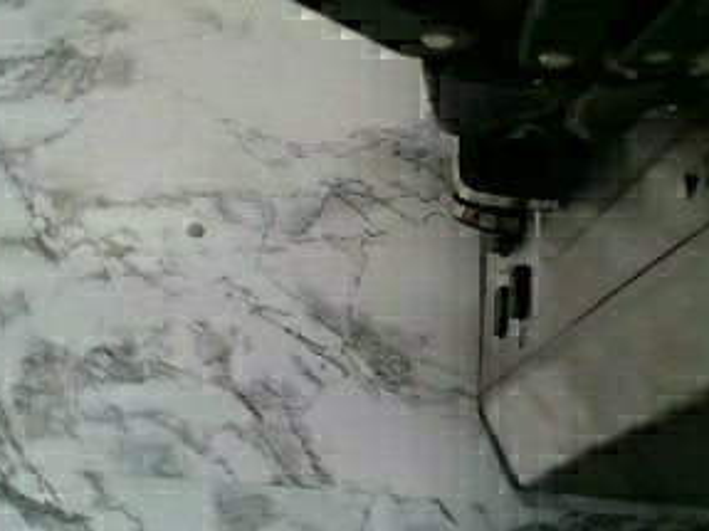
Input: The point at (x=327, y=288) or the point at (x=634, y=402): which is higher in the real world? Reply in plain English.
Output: The point at (x=634, y=402) is higher.
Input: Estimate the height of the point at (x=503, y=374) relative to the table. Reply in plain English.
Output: It's 47 millimeters up.
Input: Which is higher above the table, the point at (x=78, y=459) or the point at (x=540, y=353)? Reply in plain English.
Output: It's the point at (x=540, y=353).
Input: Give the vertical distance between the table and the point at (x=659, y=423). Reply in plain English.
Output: Its height is 103 millimeters.
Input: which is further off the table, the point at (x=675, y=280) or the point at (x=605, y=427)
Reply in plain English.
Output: The point at (x=675, y=280) is higher.
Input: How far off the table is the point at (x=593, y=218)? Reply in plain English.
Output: Its height is 106 millimeters.
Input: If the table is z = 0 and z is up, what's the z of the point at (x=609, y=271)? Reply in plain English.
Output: Its height is 112 millimeters.
